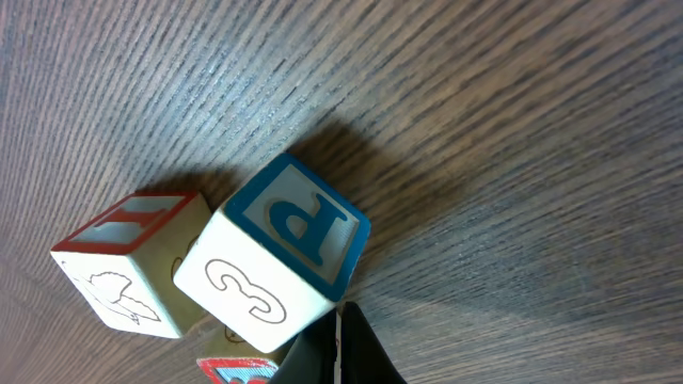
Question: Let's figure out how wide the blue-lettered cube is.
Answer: 0.030 metres.

